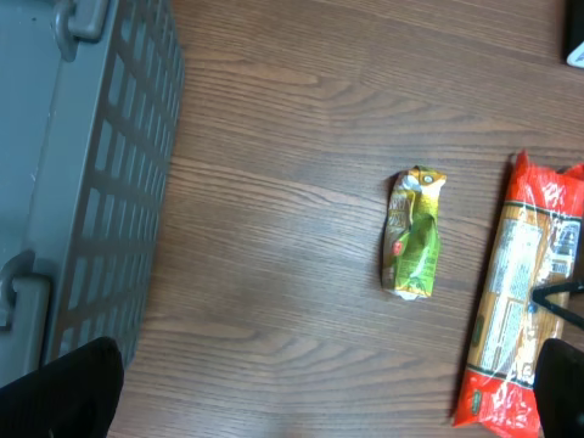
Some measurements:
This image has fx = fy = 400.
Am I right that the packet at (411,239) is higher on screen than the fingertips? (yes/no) yes
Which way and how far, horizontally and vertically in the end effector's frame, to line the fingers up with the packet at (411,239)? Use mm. right 88 mm; down 118 mm
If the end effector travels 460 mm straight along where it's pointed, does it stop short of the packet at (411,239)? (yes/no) no
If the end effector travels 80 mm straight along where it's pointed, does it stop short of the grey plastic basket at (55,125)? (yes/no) yes
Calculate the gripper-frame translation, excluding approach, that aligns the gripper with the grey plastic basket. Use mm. left 121 mm; up 33 mm
